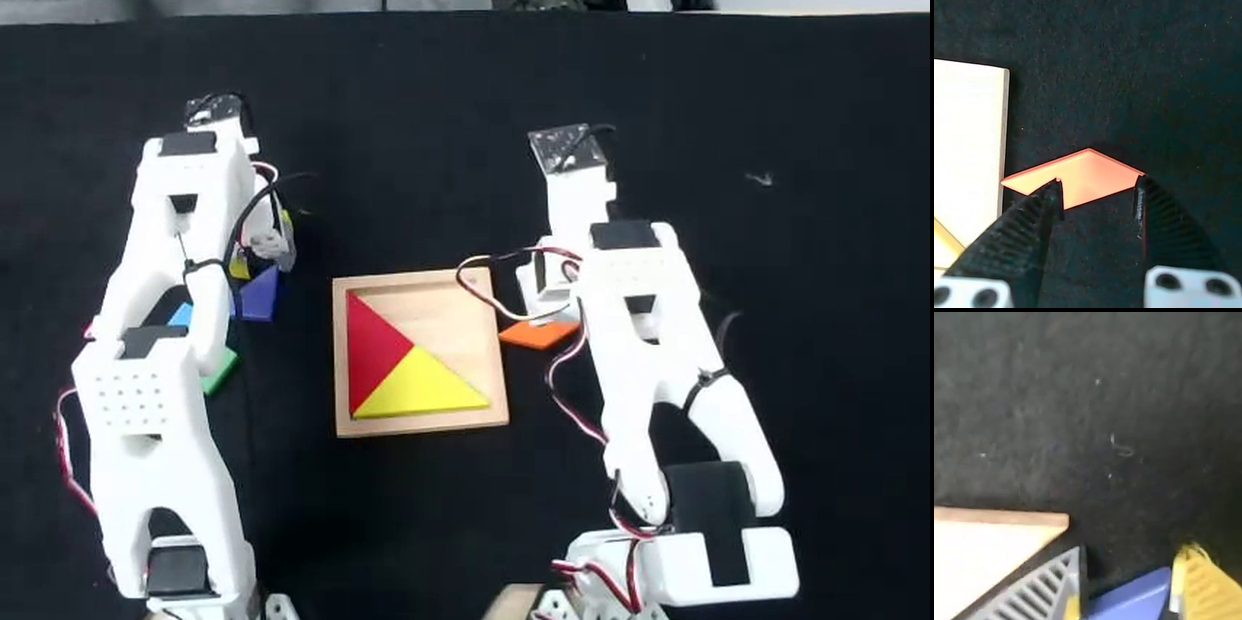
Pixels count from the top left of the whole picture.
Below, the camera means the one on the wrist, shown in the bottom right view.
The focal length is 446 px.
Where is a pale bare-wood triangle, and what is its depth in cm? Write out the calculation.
Position in the image: (965, 552)
Edges: (945, 507), (1002, 579)
Size in the image = √((1002 − 945)² + (579 − 507)²) = 92 px
True size ≈ 2.1 cm
Depth = focal length × true size / size in the image = 446 × 2.1 / 92 = 10.2 cm
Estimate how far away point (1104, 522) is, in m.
0.106
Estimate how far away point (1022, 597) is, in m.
0.102
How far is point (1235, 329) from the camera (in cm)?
8.7
